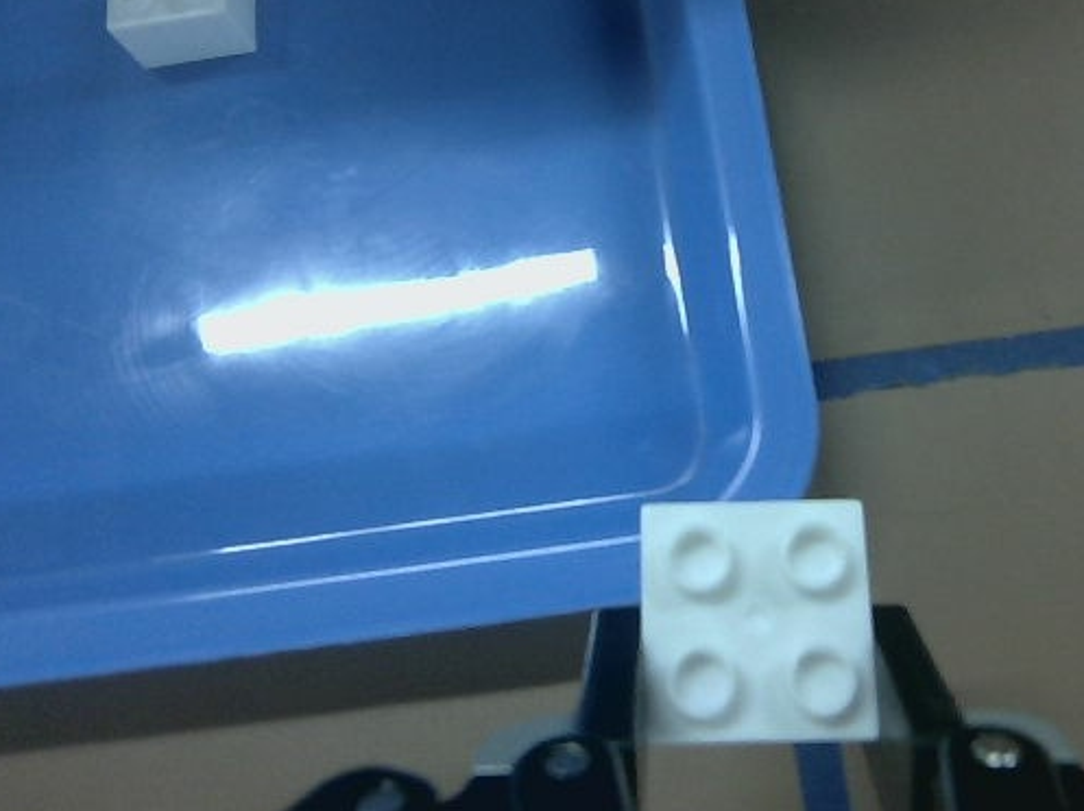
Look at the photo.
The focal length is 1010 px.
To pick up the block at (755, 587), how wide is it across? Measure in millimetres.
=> My estimate is 31 millimeters.
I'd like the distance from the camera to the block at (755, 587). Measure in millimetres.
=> Somewhere near 139 millimeters.
